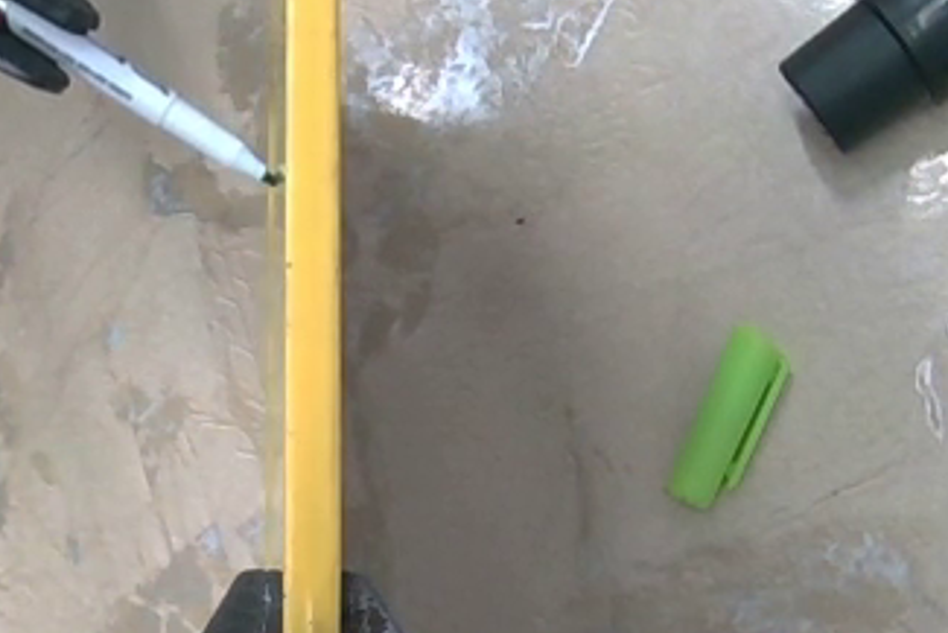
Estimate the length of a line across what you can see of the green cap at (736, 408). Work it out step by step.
Physical span ≈ 4.0 cm
Edges: (694, 505), (767, 339)
Apparent span = √((767 - 694)² + (505 - 339)²) = 181 px
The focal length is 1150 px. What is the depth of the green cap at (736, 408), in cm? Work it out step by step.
Depth = focal length × physical span / apparent span = 1150 × 4.0 / 181 = 25.4 cm
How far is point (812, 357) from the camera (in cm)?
25.7
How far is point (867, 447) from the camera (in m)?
0.250
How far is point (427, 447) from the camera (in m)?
0.304
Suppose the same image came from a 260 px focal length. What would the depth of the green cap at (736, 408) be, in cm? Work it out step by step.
Depth = focal length × physical span / apparent span = 260 × 4.0 / 181 = 5.7 cm
